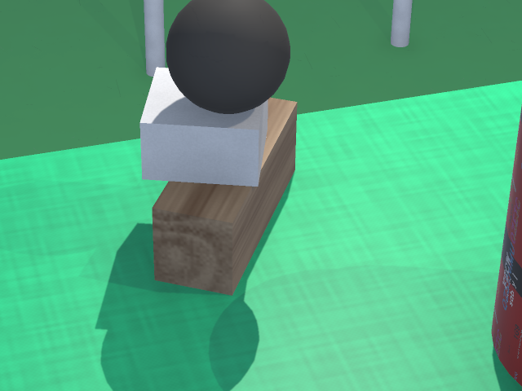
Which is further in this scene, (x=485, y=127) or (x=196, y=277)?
(x=485, y=127)

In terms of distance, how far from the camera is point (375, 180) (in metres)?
0.58

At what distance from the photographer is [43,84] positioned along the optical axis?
2136mm

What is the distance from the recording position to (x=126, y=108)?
2084 millimetres

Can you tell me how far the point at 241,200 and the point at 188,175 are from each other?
2.2cm

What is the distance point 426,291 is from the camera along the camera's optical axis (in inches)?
20.56

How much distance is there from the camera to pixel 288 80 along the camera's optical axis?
2.15m

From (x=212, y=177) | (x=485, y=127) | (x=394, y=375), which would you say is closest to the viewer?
(x=394, y=375)

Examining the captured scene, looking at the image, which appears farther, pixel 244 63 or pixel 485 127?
pixel 485 127

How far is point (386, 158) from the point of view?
592 millimetres

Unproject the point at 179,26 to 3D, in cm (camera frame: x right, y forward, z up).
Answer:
(-2.8, 49.4, 5.7)

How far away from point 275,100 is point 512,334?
14.6cm

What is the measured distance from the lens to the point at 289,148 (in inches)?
22.35

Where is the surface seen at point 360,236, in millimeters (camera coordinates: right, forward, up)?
(37, 548, -15)

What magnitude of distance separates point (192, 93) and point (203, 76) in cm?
1.0

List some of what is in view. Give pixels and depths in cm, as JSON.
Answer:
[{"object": "block", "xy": [199, 139], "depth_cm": 50.9}]

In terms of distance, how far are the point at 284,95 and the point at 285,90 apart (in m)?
0.01

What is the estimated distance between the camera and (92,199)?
1.855 ft
